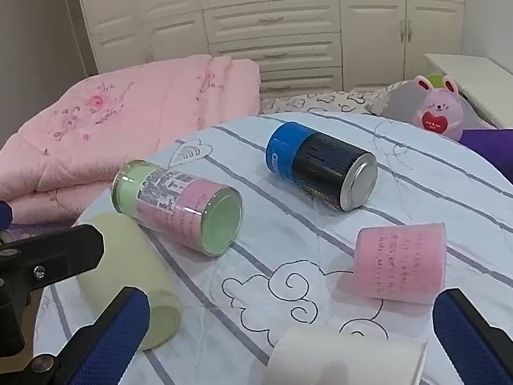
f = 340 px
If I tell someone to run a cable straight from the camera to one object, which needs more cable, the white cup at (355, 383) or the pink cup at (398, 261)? The pink cup.
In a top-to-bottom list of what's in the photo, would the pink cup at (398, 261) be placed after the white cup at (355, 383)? No.
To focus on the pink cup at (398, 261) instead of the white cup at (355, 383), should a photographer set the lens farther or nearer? Farther.
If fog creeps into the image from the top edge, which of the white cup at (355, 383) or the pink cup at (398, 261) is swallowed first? The pink cup.
